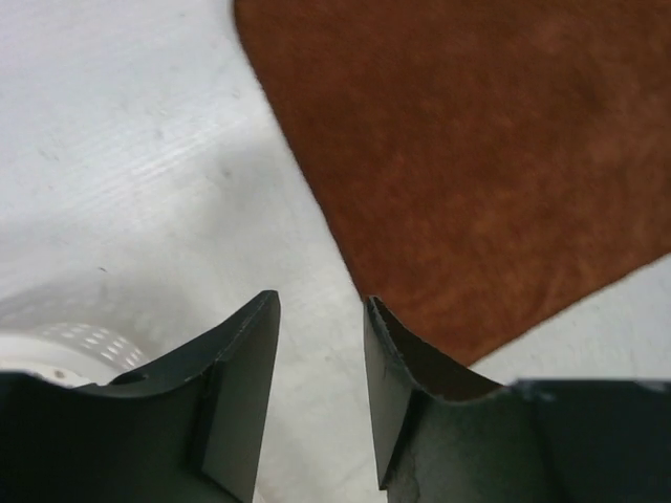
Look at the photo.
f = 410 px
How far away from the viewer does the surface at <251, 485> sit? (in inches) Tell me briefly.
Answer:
It's about 4.2 in away.
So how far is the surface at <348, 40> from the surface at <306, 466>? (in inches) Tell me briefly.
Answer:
Best guess: 11.8 in.
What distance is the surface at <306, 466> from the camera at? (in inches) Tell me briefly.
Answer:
Estimated at 12.2 in.
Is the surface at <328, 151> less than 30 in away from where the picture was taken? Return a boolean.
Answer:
true
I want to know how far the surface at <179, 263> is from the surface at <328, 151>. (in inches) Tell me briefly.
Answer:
~4.6 in
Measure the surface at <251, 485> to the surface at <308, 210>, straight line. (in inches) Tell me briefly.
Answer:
7.3 in
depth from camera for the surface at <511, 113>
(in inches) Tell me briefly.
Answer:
About 11.3 in from the camera.
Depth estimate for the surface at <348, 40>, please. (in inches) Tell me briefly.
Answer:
It's roughly 9.9 in from the lens.
